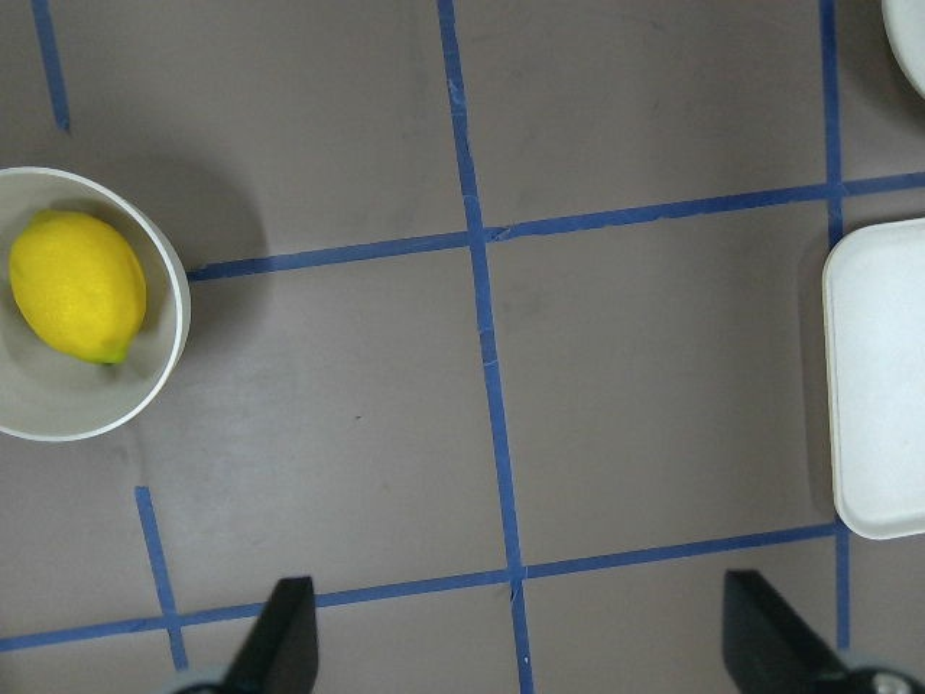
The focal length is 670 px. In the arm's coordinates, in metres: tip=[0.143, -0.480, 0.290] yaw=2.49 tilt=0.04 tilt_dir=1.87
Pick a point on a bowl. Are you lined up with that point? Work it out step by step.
Bowl: at (55, 396)
Going straight down, the gripper lands at: (472, 384)
Offset right in the image ≈ -0.256 m
Offset up in the image ≈ 0.004 m
Image right, in the arm's axes = (cos(yaw), sin(yaw)) = (cos(2.49), sin(2.49)) = (-0.795, 0.606)
Image up, in the arm's axes = (-sin(yaw), cos(yaw)) = (-0.606, -0.795)
Move = offset right × image right + offset up × image up = -0.256 × (-0.795, 0.606) + 0.004 × (-0.606, -0.795) = (0.201, -0.158) m
Target = tip + move = (0.143, -0.480) + (0.201, -0.158) = (0.344, -0.638) m
Length of the move = √(0.201² + (-0.158)²) = 0.256 m
Lined up (within 0.02 m)? 0.256 ≥ 0.02, so no
